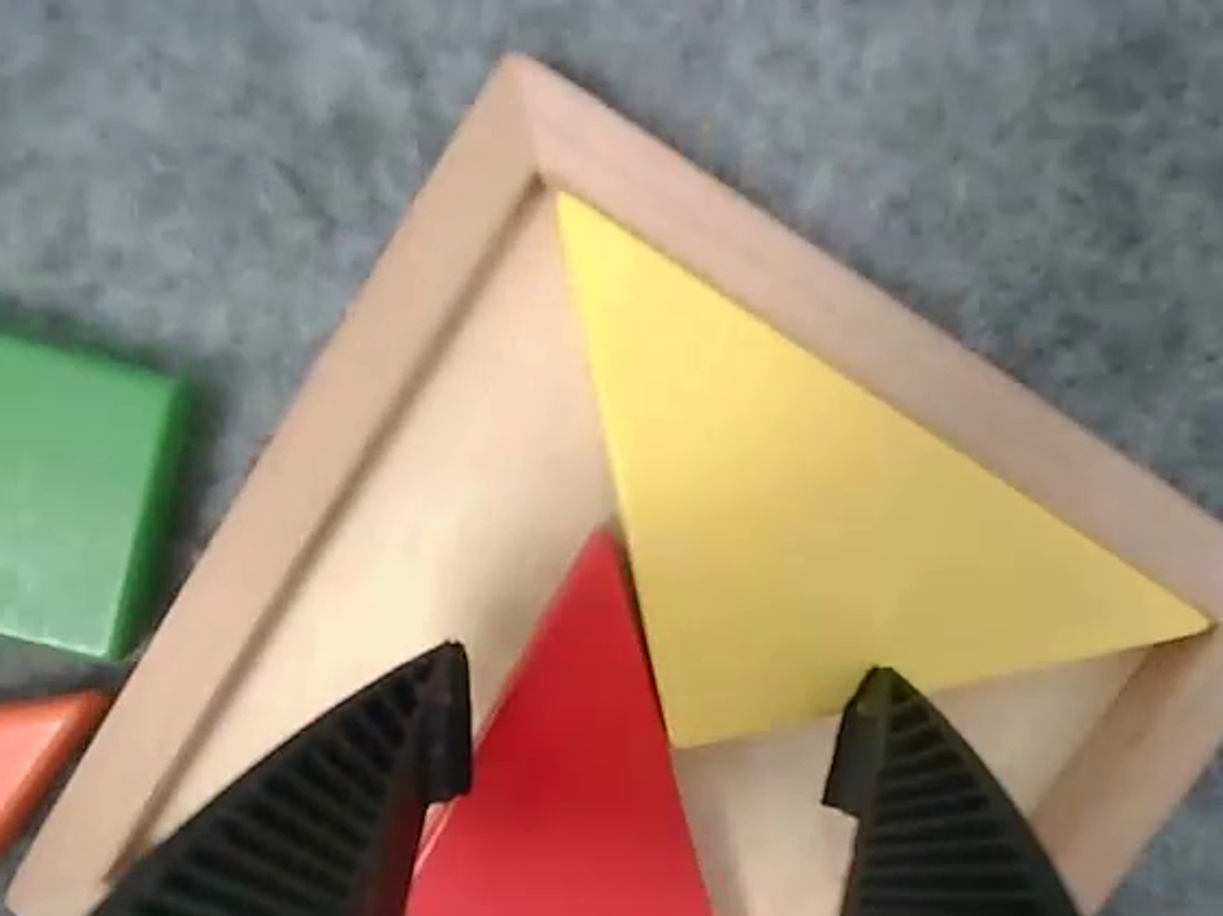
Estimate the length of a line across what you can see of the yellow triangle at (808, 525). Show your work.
Physical size ≈ 4.9 cm
Opposite edges: (670, 735), (888, 404)
Apparent size = √((888 − 670)² + (735 − 404)²) = 396 px
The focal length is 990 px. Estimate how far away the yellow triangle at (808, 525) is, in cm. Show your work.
Distance from the camera = focal length × physical size ÷ apparent size = 990 × 4.9 ÷ 396 = 12.2 cm
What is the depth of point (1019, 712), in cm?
13.0
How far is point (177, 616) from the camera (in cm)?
12.5
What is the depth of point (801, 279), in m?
0.117
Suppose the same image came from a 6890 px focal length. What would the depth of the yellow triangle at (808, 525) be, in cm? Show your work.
Distance from the camera = focal length × physical size ÷ apparent size = 6890 × 4.9 ÷ 396 = 85.3 cm
